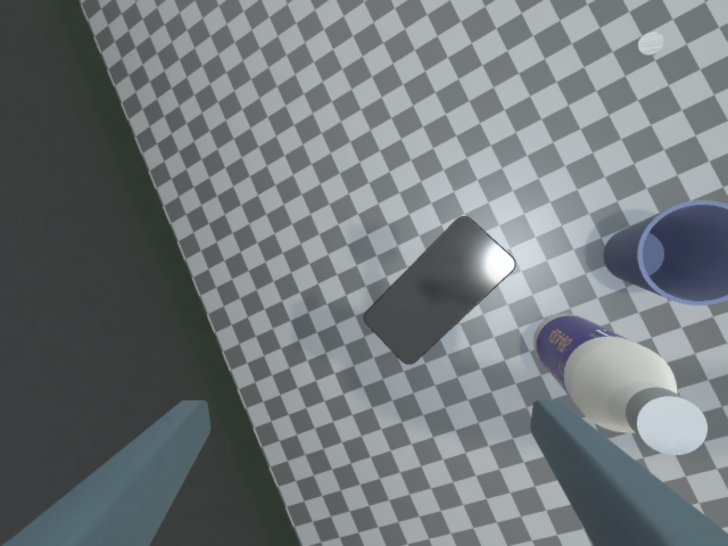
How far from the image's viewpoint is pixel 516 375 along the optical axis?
367 millimetres

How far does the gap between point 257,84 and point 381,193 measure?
0.679 feet

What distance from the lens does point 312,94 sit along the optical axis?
0.413 metres

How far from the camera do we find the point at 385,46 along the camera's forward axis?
15.32 inches

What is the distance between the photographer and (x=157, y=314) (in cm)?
44.8

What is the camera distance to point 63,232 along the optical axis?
382 mm

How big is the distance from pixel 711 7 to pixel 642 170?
0.485ft

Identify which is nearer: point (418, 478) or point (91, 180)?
point (418, 478)

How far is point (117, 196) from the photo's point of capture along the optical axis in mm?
471

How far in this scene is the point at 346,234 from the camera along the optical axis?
409mm

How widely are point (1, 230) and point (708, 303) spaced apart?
585 mm

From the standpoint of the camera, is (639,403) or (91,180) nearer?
(639,403)

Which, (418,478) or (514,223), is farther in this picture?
(418,478)

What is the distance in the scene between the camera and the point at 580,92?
34.3cm

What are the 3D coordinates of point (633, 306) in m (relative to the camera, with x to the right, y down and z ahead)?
(0.257, 0.032, 0.339)

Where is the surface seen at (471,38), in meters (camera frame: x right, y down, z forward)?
(0.111, -0.242, 0.366)

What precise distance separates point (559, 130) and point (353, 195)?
0.715 ft
